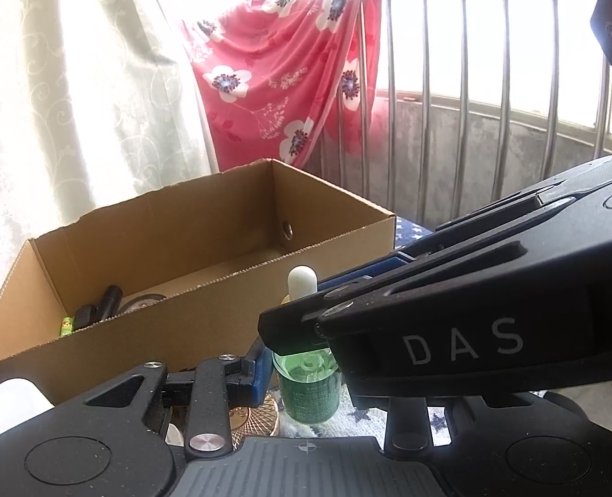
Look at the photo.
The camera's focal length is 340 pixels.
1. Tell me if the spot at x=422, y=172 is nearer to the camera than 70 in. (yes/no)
Yes.
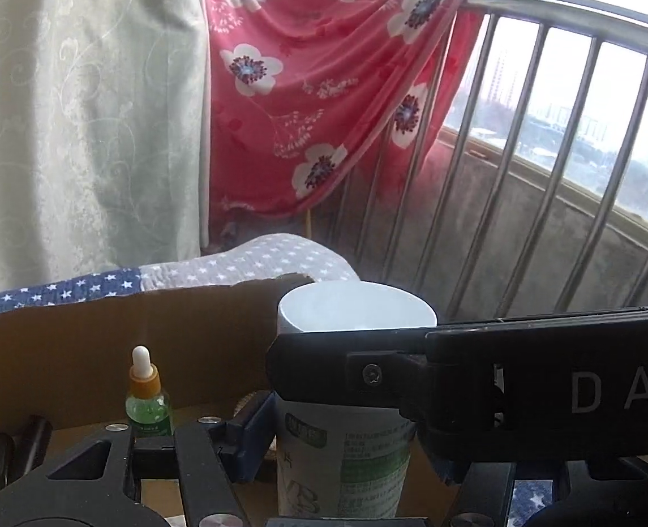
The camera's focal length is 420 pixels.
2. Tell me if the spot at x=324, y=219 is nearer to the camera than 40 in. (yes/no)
No.
